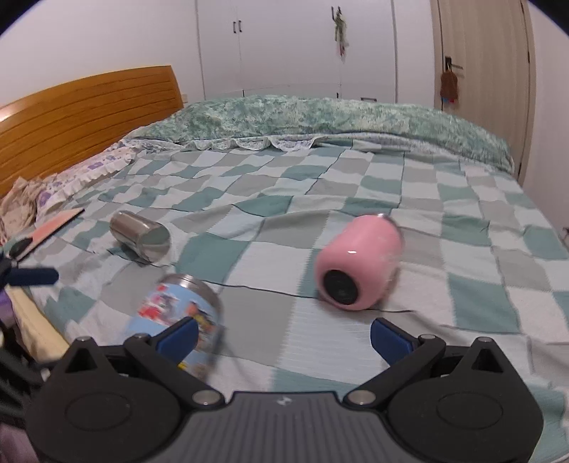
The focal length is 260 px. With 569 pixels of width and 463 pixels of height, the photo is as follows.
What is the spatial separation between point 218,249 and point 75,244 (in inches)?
15.26

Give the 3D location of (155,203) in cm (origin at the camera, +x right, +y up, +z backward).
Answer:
(-32.7, 13.5, -59.9)

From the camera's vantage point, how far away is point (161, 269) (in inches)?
14.57

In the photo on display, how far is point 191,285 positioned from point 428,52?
2.182 metres

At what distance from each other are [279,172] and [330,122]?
39.4 centimetres

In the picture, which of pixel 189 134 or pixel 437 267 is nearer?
pixel 437 267

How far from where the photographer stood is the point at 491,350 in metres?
0.067

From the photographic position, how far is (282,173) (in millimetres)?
661

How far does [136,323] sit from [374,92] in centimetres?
211.2

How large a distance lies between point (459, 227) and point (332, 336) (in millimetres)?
335

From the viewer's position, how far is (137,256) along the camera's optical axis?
403 millimetres

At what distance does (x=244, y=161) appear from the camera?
2.648 ft

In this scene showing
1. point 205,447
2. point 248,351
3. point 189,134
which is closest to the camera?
point 205,447

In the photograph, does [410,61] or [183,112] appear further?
[410,61]

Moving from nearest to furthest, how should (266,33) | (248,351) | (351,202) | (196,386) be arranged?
(196,386) → (248,351) → (351,202) → (266,33)

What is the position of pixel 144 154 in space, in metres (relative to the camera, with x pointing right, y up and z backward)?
(-0.633, 0.460, -0.999)

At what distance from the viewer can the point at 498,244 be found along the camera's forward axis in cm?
35.5

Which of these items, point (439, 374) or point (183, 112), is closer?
point (439, 374)

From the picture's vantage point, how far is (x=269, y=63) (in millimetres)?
1764

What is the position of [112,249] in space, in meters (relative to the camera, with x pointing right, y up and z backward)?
(-0.318, 0.013, -0.411)

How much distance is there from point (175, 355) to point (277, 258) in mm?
280

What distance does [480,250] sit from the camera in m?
0.350

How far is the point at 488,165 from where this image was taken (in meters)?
0.693
